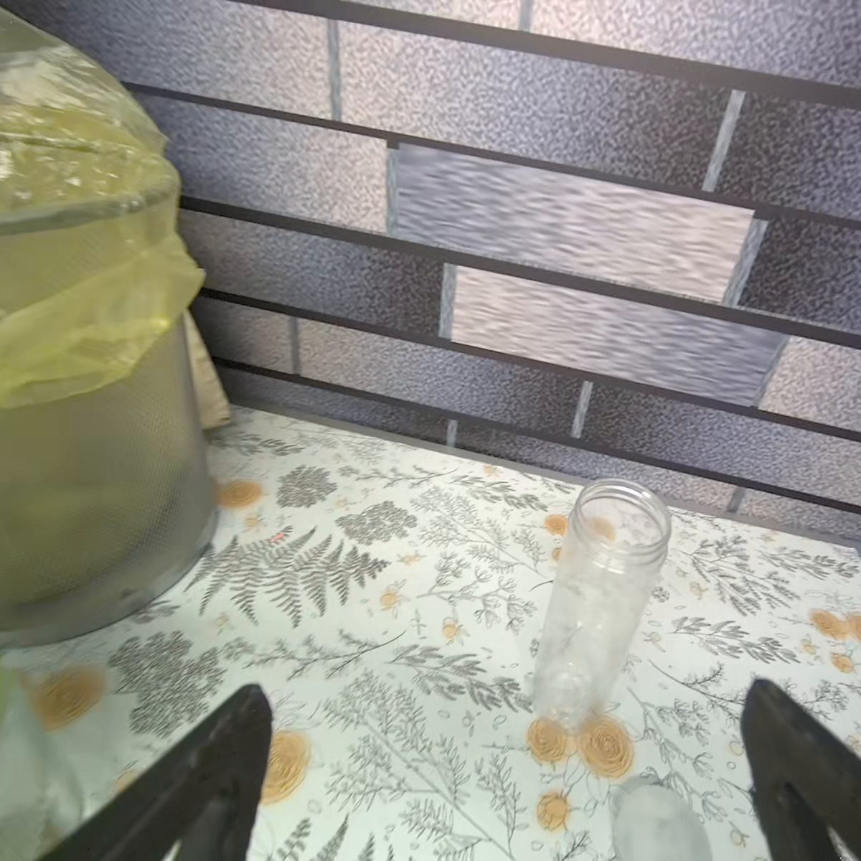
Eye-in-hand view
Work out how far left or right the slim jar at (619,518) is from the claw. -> 6.6 cm to the right
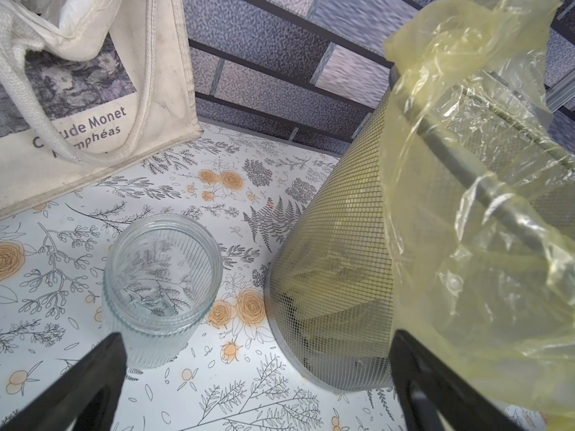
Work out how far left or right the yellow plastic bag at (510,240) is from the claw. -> 11.1 cm to the right
